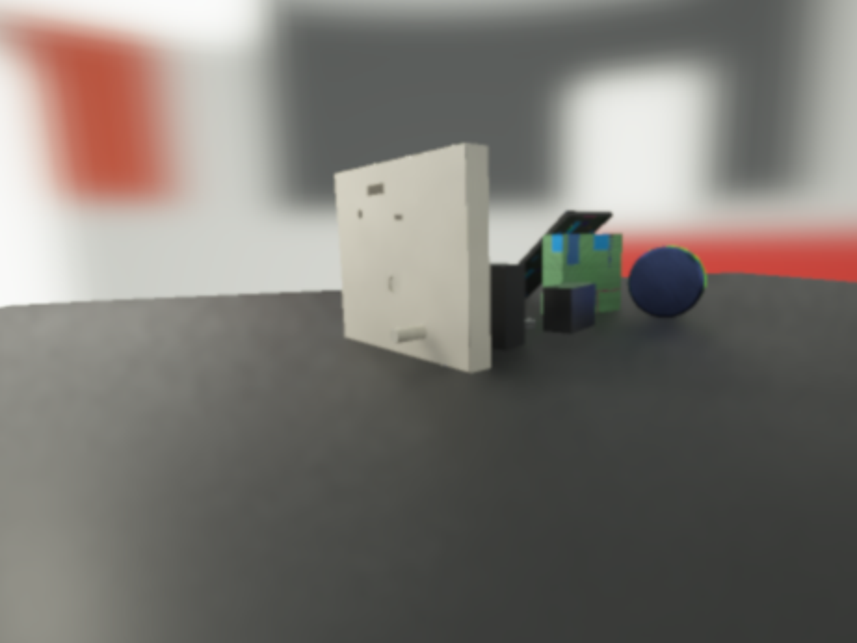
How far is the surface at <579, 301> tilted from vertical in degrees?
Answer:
0°.
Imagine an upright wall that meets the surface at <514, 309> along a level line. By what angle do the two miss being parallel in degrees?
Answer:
0°.
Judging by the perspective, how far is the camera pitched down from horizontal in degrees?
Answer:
9°.
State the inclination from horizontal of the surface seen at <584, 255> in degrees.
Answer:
90°.
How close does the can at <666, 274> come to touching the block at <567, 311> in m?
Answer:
0.078 metres.
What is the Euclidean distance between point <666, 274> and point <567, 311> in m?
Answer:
0.157 metres.
